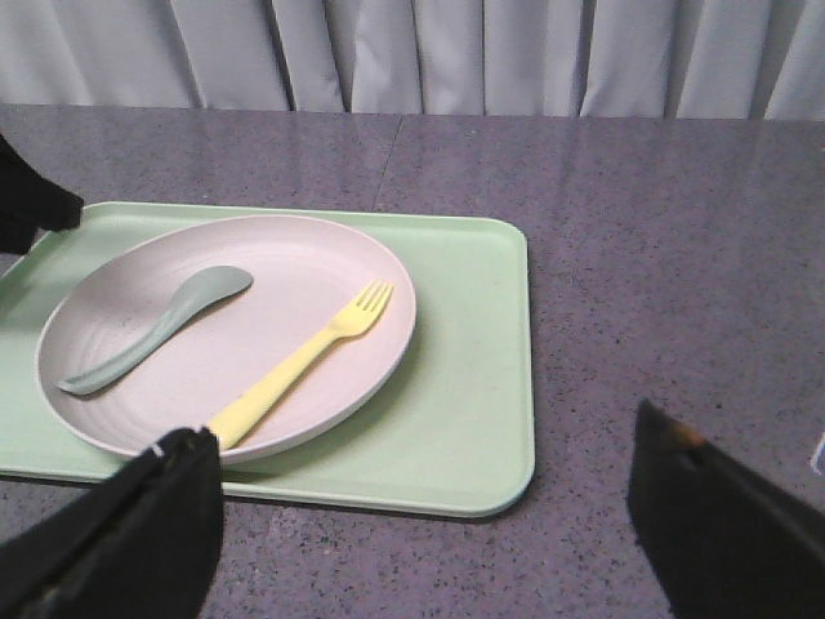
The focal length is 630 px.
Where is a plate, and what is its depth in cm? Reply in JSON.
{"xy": [307, 263], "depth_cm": 47.1}
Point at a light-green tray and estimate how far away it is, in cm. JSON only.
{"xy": [440, 445], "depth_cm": 34.6}
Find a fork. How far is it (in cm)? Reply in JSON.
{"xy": [359, 315], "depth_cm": 42.2}
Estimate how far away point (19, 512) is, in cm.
32.4
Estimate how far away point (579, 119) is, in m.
0.692
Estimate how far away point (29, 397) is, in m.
0.382
